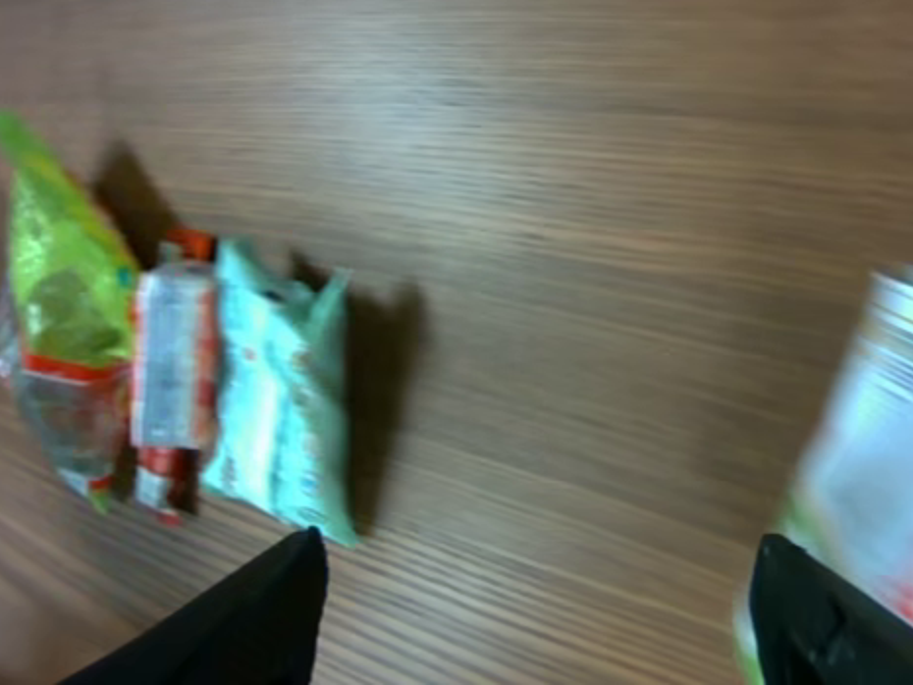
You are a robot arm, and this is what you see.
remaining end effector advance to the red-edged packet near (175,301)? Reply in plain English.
The approach-axis offset between the TCP and the red-edged packet near (175,301) is 164 millimetres.
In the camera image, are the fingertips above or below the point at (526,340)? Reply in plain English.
In the camera image, the fingertips are below the point at (526,340).
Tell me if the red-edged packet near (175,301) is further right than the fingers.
No.
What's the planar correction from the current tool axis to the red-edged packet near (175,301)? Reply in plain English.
To line the gripper up with the red-edged packet near (175,301) in its own frame, it should move 147 millimetres left and 24 millimetres down.
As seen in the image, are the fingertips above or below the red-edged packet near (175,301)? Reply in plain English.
In the image, the fingertips are below the red-edged packet near (175,301).
